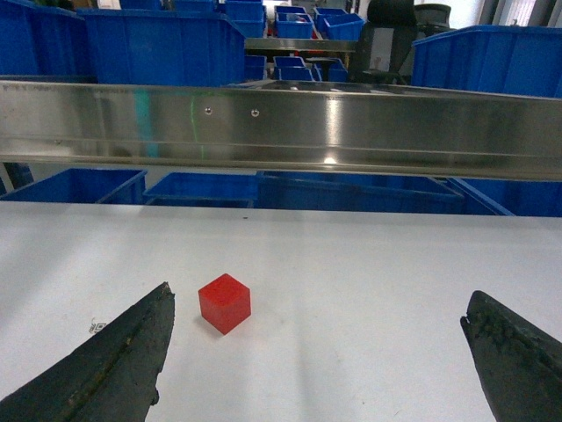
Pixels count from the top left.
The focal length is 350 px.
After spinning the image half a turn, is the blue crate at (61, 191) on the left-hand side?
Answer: No.
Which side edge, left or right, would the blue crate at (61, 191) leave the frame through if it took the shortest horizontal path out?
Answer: Left.
